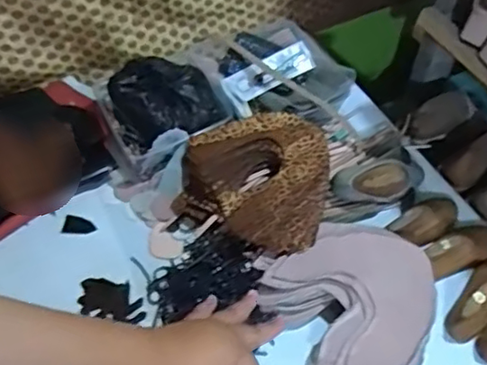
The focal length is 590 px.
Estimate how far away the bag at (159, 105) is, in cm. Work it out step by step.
Edge pixels: (114, 118), (207, 78)
True span ≈ 14.1 cm
Span in pixels = √((207 − 114)² + (118 − 78)²) = 101 px
Depth = focal length × true span ÷ span in pixels = 590 × 14.1 ÷ 101 = 82.4 cm
